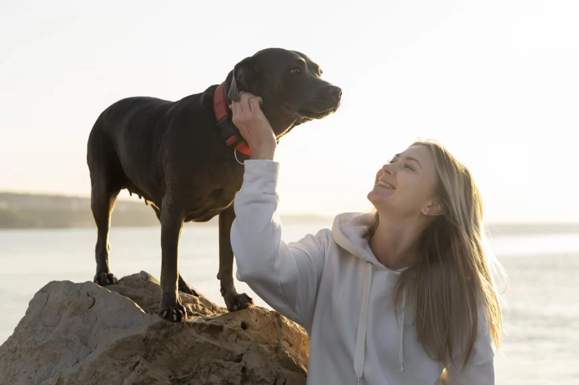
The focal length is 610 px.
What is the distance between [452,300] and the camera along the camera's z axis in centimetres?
297

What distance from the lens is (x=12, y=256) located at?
19109 millimetres

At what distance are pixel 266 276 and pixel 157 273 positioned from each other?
10253 mm

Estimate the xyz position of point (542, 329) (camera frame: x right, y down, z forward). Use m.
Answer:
(3.93, 2.13, 9.49)

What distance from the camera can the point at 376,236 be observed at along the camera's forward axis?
320 cm

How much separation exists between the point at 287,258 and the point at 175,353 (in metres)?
0.82

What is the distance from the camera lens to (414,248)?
3.23m

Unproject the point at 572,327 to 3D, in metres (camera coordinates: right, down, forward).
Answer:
(4.51, 2.15, 9.71)

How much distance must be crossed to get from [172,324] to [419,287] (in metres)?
1.29

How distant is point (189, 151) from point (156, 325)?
93 centimetres

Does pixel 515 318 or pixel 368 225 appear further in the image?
pixel 515 318

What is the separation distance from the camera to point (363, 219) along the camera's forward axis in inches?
132

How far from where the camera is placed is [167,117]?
3.65m

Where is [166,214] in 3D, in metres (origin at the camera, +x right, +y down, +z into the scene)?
(-0.68, 0.12, 3.39)

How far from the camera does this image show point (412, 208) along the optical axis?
10.2 ft

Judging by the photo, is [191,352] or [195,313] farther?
[195,313]

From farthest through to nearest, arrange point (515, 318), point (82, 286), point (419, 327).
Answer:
point (515, 318) → point (82, 286) → point (419, 327)

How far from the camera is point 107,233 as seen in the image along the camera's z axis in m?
4.25

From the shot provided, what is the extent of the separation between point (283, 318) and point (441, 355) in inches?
45.0

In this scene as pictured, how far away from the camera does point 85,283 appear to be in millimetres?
3596

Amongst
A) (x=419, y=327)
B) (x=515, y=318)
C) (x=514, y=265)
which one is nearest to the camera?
(x=419, y=327)

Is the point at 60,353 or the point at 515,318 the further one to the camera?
the point at 515,318

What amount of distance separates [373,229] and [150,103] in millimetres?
1768
